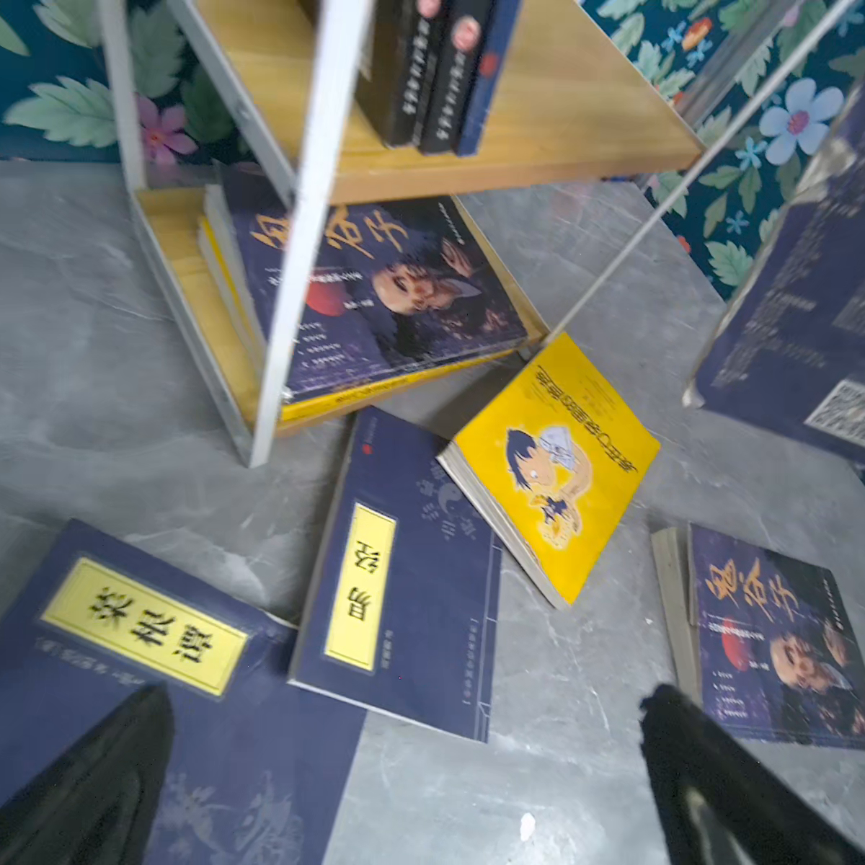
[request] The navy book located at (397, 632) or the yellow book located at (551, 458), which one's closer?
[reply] the navy book
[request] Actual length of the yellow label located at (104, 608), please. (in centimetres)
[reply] 9.3 cm
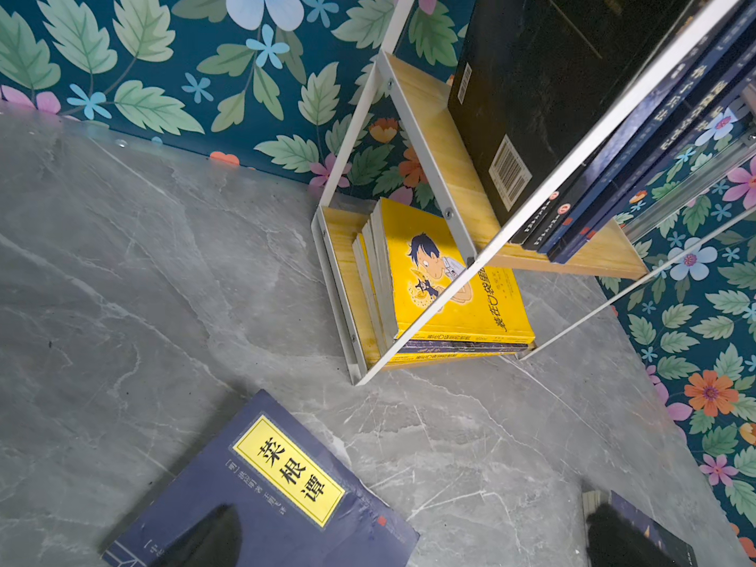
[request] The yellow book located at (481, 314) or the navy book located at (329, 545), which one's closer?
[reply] the navy book
